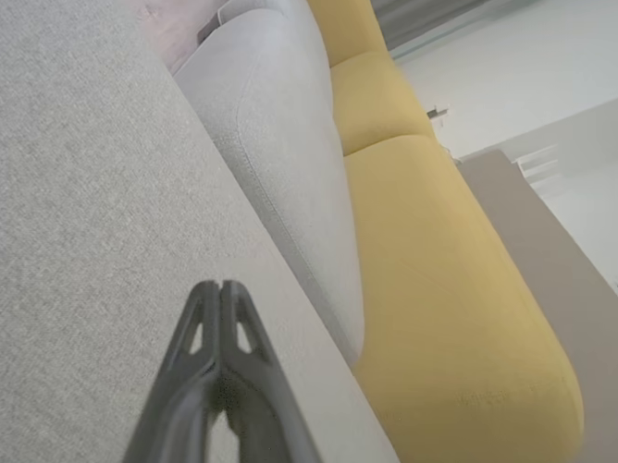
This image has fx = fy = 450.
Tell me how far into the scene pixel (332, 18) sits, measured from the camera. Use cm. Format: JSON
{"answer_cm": 276.8}

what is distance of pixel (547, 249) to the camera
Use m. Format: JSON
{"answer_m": 1.491}

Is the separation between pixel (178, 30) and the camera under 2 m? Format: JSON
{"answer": true}

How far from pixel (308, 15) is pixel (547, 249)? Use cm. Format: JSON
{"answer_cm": 152.9}

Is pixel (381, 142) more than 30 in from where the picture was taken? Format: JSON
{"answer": true}

